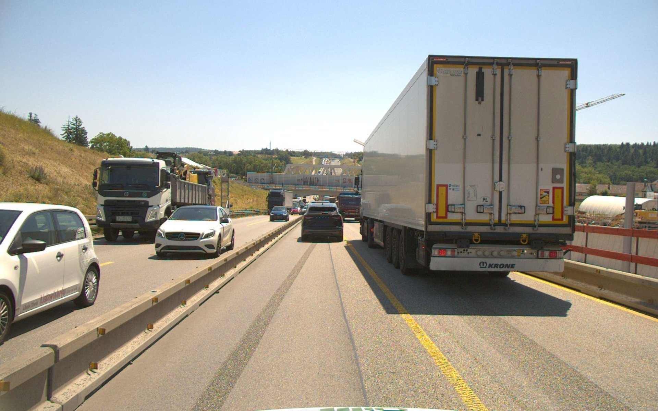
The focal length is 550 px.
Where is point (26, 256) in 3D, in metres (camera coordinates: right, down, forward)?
(-3.52, 0.60, 6.34)

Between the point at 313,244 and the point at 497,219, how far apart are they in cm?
1283

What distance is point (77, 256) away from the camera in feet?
24.7

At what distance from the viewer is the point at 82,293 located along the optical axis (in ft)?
25.0

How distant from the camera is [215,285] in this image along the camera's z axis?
31.2 ft

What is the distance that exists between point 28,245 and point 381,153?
1175 centimetres

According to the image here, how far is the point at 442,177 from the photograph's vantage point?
29.5 feet

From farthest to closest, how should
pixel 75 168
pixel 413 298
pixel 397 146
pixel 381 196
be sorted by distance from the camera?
pixel 75 168 > pixel 381 196 > pixel 397 146 > pixel 413 298

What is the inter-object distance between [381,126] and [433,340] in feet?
36.2

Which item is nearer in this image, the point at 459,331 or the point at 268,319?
the point at 459,331

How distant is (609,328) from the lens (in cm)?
705

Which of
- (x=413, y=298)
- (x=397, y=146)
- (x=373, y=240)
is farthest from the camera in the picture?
(x=373, y=240)

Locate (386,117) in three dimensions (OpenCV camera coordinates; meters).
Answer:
(1.47, -2.29, 15.77)

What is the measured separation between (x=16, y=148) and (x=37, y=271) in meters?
34.4

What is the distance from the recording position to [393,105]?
46.3ft

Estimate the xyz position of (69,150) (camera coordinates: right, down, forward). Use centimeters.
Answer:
(-2202, -409, 4603)

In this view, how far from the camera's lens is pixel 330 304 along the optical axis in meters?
8.49

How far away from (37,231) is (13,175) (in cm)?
2731

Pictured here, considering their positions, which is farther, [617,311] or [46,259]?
[617,311]

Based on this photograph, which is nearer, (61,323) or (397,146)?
(61,323)

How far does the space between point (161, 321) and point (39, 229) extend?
8.37ft

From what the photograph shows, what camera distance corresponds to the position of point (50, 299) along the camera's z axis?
6.80m

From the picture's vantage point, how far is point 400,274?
12.3 m
